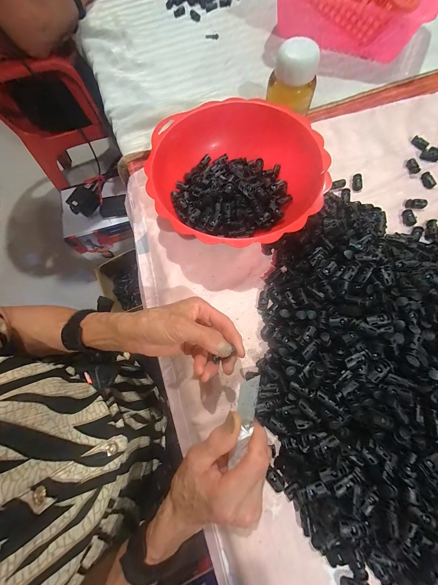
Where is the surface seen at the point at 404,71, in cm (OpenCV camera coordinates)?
(37.1, -44.2, 43.8)

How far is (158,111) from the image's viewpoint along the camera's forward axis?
42.4cm

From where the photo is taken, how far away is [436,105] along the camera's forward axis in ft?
1.312

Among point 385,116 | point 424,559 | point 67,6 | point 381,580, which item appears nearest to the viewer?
point 424,559

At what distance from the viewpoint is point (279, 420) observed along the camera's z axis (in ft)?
0.809

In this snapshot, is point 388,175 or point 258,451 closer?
point 258,451

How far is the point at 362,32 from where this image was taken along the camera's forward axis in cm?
42.1

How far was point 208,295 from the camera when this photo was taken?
0.325m

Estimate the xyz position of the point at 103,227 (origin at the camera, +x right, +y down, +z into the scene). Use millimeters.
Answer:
(-390, -220, 766)

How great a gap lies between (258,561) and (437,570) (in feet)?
0.519

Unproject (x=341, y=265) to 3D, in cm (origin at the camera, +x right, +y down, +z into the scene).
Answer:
(15.9, -3.5, 28.3)

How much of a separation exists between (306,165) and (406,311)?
9.19 inches

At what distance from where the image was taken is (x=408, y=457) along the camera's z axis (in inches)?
8.24

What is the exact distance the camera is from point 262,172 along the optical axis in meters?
0.368

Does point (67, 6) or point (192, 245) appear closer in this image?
point (192, 245)

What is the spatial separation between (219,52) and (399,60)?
36.9 centimetres

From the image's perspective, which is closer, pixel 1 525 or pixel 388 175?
pixel 1 525

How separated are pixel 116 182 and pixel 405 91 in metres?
0.825

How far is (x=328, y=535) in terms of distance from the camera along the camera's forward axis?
218 mm

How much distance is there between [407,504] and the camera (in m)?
0.200

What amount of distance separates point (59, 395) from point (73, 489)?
0.091m

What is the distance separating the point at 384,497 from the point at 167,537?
215 millimetres

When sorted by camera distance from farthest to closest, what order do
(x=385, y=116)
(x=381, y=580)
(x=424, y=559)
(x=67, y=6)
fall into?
(x=67, y=6)
(x=385, y=116)
(x=381, y=580)
(x=424, y=559)
